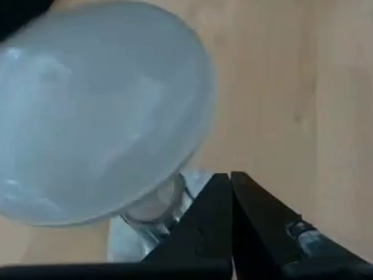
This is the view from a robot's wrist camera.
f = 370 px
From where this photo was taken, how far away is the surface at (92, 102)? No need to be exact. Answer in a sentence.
The distance from the camera to the surface at (92, 102) is 13 cm.
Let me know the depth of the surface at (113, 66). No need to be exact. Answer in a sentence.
From where the picture was taken, the surface at (113, 66) is about 13 cm away.
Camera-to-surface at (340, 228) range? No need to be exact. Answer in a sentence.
The camera depth at the surface at (340, 228) is 25 cm.
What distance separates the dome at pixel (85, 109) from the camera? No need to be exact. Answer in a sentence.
The dome at pixel (85, 109) lies at roughly 13 cm from the camera.
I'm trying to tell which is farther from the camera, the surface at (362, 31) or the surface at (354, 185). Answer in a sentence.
Of the surface at (362, 31) and the surface at (354, 185), the camera is farther from the surface at (362, 31).
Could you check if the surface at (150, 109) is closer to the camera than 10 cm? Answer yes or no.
No.
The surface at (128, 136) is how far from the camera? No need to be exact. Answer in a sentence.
The surface at (128, 136) has a depth from the camera of 12 cm.
